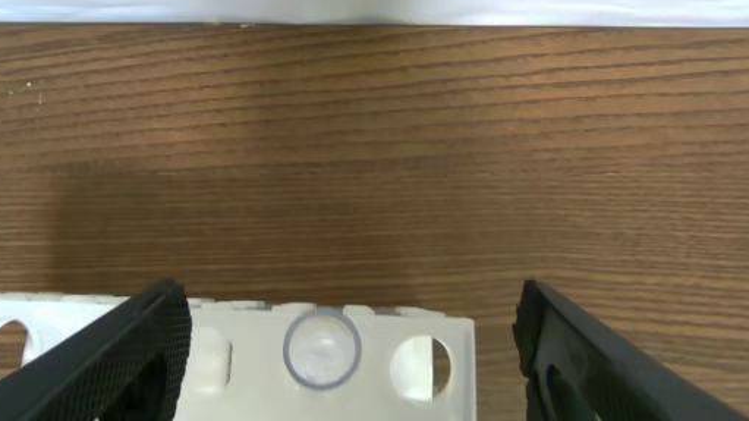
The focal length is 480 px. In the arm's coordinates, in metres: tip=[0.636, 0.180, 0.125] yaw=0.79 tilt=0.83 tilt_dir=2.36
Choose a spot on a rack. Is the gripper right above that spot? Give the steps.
Rack: pixel (368, 324)
Where the gripper would land: (351, 314)
Gap right in the picture ≈ 0.004 m
Gap up in the picture ≈ -0.003 m
Picture right, in the arm's axes = (cos(yaw), sin(yaw)) = (cos(0.79), sin(0.79)) = (0.704, 0.710)
Picture up, in the arm's axes = (-sin(yaw), cos(yaw)) = (-0.710, 0.704)
Move = gap right × picture right + gap up × picture up = 0.004 × (0.704, 0.710) + (-0.003) × (-0.710, 0.704) = (0.005, 0.001) m
Goal = tip + move = (0.636, 0.180) + (0.005, 0.001) = (0.641, 0.181) m
Length of the move = √(0.005² + 0.001²) = 0.005 m
Lined up (within 0.02 m)? 0.005 < 0.02, so yes
